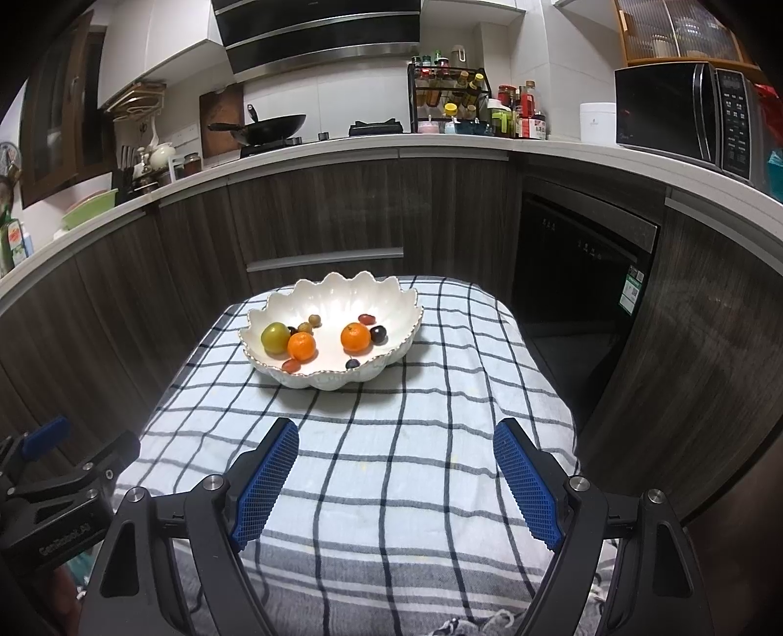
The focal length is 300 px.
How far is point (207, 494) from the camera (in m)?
0.06
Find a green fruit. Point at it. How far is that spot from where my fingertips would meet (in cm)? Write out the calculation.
Where the fingertips would meet: at (398, 420), depth ~ 12.9 cm
Green fruit: at (275, 336), depth ~ 43.3 cm
Forward = object depth - fingertip depth = 43.3 - 12.9 = 30.4 cm
Right of the fingertips ~ -18.3 cm
Down from the fingertips ~ -3.8 cm
Total distance = sqrt(forward**2 + right**2 + down**2) = sqrt(30.4**2 + (-18.3)**2 + (-3.8)**2) = 35.7 cm
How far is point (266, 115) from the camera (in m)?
1.09
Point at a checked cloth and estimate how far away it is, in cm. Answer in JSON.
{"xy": [395, 529], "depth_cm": 23.9}
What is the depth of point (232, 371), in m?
0.44
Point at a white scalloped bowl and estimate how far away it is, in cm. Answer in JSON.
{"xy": [338, 299], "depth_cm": 55.6}
